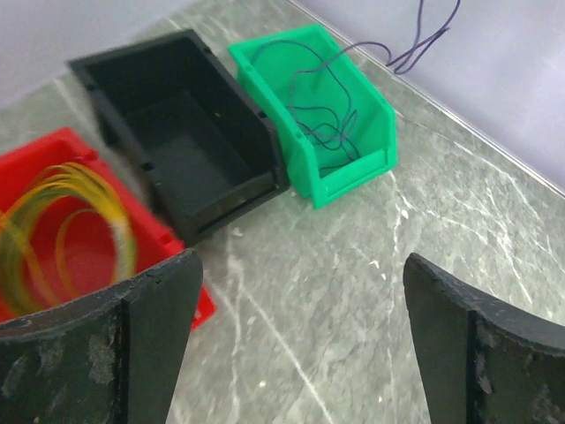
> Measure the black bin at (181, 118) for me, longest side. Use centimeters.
18.4 cm.
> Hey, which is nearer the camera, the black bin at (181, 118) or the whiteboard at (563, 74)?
the black bin
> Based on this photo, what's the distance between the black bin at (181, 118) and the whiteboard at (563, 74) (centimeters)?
My estimate is 48.0 cm.
